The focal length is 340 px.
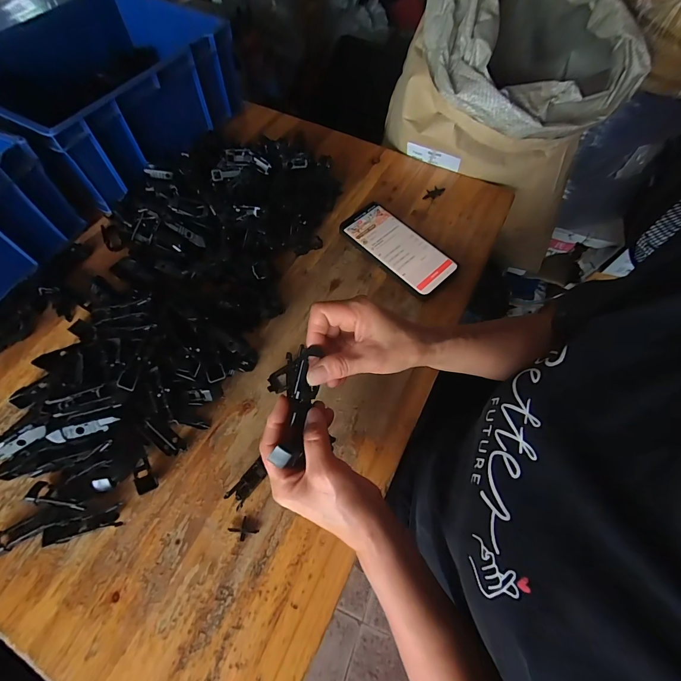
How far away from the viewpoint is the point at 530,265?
72.9 cm

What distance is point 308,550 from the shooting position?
12.49 inches

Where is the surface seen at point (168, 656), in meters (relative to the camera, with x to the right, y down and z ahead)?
(-0.142, 0.261, 0.282)

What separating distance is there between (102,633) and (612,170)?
108.2cm

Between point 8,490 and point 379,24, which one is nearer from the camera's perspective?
point 8,490

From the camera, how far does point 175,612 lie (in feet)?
0.967

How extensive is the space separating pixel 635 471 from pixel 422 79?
1.876ft

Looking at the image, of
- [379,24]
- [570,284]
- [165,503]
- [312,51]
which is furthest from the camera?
[379,24]

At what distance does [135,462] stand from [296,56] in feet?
4.412

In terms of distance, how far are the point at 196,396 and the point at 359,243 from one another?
0.935 ft

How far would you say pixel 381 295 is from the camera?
1.472 feet

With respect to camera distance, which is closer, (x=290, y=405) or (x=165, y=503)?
(x=290, y=405)

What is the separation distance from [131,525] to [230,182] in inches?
16.24

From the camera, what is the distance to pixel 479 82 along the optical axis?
0.449 m

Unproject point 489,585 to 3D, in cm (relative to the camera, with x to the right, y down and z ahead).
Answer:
(8.9, 14.6, 20.3)

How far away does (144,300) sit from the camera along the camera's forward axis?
15.30 inches

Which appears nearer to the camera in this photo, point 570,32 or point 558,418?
point 558,418

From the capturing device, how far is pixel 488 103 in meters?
0.453

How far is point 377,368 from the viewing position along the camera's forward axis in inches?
11.39

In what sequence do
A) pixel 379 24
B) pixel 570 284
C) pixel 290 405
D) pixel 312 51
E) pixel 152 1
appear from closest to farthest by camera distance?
pixel 290 405, pixel 152 1, pixel 570 284, pixel 312 51, pixel 379 24

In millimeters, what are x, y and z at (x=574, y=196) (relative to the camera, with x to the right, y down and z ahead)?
(538, -332, 784)

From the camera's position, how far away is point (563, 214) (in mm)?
824

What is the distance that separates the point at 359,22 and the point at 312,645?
2.083 m
